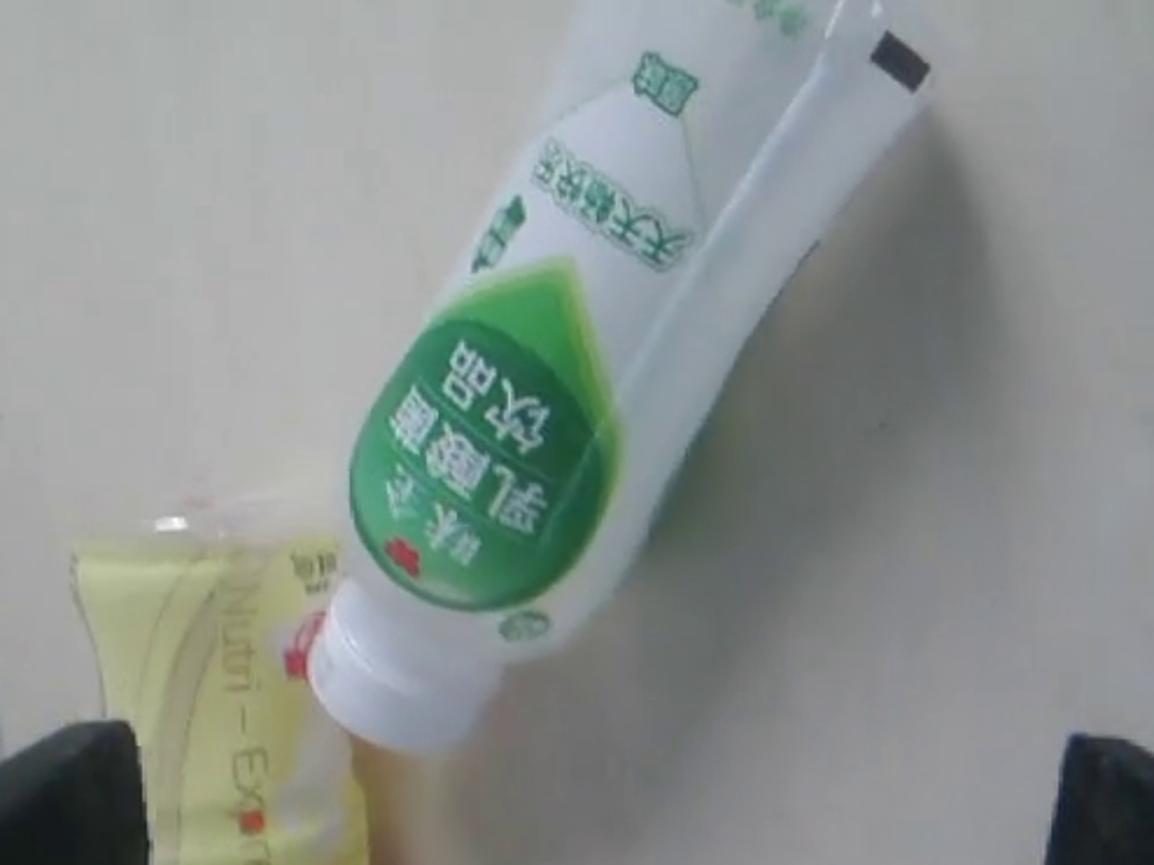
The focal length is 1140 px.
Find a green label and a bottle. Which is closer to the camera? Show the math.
Green label: pixel (488, 453), depth ~ 20.6 cm
Bottle: pixel (714, 127), depth ~ 18.3 cm
Comparison: 18.3 < 20.6
Closer: bottle
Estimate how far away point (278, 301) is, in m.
0.306
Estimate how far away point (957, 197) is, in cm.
22.2
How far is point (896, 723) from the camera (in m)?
0.239
